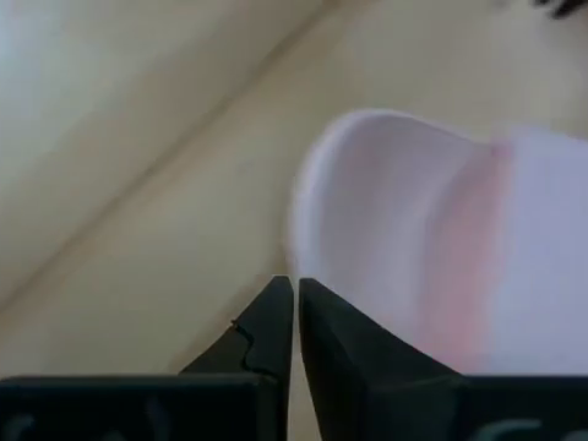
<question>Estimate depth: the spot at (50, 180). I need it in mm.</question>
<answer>134</answer>
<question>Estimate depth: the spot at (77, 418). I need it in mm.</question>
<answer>33</answer>
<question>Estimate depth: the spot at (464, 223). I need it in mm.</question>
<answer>142</answer>
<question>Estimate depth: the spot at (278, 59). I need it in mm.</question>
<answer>163</answer>
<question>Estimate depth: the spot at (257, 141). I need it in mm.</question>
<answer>152</answer>
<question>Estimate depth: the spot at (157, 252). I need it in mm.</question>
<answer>135</answer>
